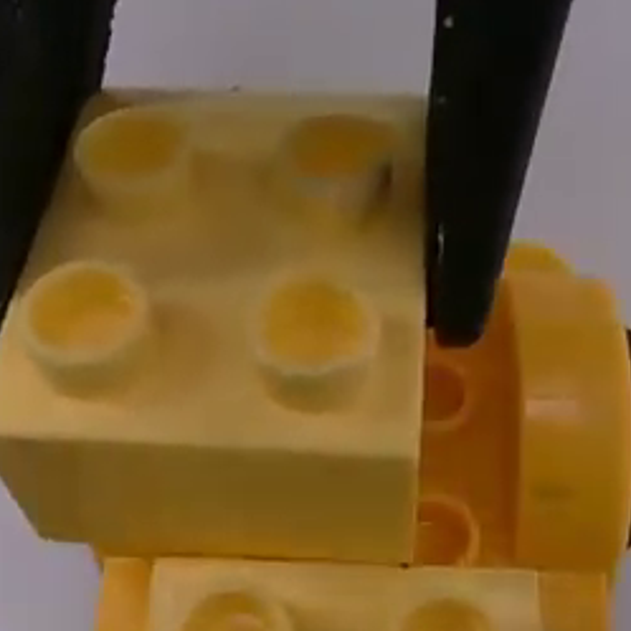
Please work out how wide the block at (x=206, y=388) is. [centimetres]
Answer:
Approx. 3 centimetres.
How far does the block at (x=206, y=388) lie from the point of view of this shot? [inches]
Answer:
Approx. 3 inches.
